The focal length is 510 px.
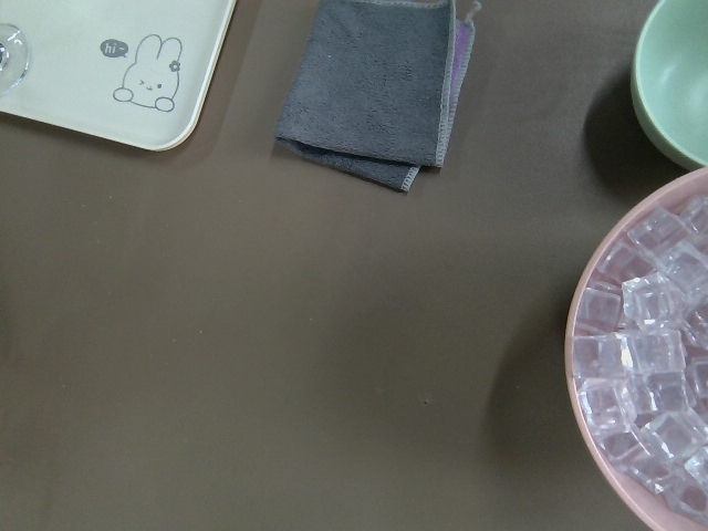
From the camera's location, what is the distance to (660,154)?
0.341 metres

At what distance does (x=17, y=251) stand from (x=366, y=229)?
0.304m

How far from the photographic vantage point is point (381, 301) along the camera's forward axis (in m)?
0.368

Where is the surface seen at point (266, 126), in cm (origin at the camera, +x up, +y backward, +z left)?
(10.8, -40.2, 7.0)

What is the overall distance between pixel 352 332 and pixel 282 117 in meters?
0.165

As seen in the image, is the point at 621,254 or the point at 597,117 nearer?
the point at 621,254

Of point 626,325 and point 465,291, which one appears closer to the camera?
point 626,325

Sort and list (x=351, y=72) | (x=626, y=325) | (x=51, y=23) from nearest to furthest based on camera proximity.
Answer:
(x=626, y=325) < (x=351, y=72) < (x=51, y=23)

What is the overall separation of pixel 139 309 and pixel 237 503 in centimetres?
16.6

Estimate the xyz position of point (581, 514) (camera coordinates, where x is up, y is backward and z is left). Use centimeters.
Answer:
(-16.0, -32.5, -14.4)

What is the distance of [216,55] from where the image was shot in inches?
16.12

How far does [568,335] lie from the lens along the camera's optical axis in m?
0.253

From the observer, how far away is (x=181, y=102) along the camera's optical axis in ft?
1.372

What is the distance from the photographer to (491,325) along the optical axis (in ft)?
1.149

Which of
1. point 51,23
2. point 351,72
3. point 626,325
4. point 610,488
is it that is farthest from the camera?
point 51,23

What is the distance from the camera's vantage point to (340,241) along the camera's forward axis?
1.242 ft

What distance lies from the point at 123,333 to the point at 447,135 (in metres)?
0.293

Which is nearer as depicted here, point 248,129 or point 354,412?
point 354,412

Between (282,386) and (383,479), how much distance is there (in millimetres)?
96

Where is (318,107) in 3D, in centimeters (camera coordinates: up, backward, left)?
(11.6, -37.9, 2.8)

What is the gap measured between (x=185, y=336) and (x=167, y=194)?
116mm

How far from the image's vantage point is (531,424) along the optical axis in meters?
0.338

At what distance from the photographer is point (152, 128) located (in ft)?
1.381
